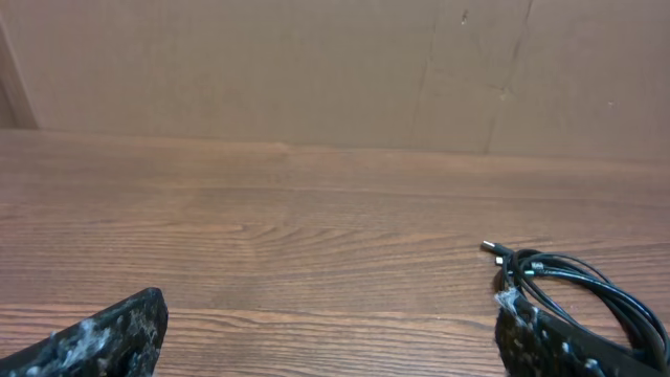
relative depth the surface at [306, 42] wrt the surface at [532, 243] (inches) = 5
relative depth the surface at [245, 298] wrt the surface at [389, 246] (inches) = -3
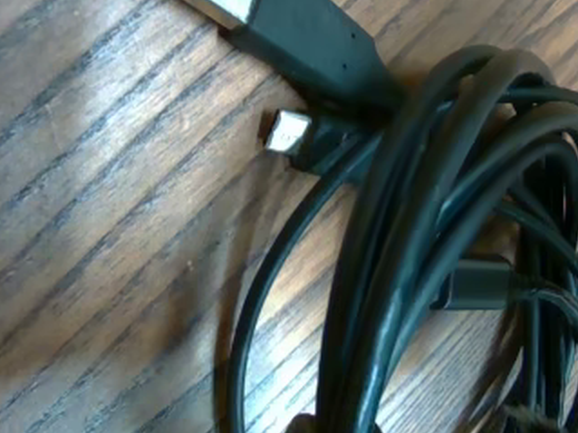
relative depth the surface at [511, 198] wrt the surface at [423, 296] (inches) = 2
